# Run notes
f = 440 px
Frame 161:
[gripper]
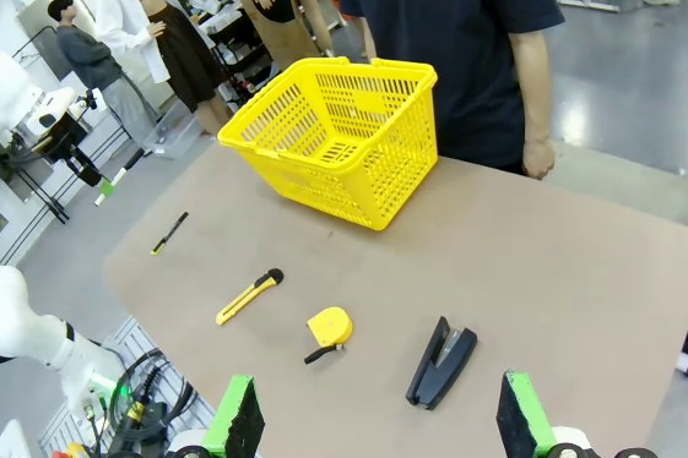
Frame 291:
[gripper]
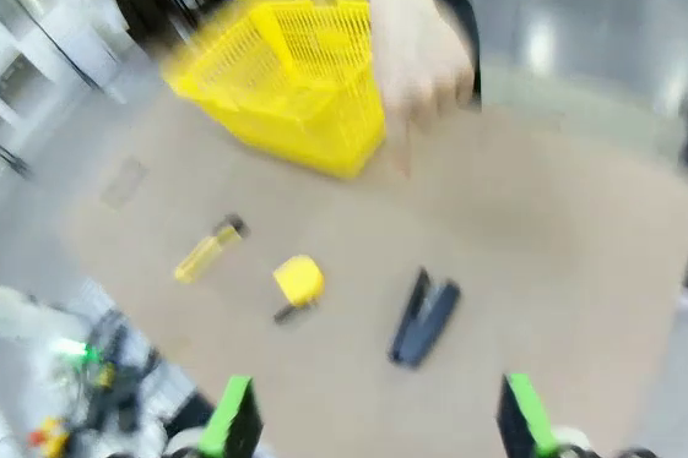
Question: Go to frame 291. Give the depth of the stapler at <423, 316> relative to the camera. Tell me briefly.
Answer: Somewhere near 513 millimetres.

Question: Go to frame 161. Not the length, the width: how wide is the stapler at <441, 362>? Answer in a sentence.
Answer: I'd put it at 50 millimetres.

